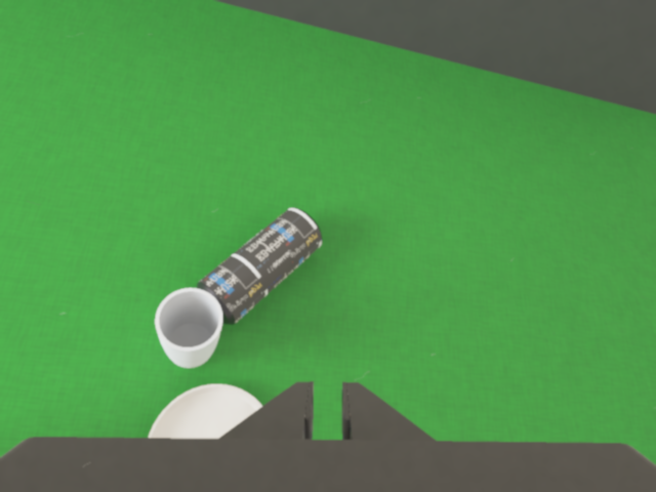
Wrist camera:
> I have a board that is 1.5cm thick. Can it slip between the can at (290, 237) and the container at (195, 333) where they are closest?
nope
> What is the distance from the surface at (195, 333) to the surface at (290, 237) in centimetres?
13.2cm
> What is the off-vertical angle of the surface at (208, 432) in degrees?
90 degrees
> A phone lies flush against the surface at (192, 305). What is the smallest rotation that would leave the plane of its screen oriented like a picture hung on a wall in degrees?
1 degree
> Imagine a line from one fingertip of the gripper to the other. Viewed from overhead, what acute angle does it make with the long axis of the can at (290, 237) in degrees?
48 degrees
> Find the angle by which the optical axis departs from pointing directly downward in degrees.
29 degrees
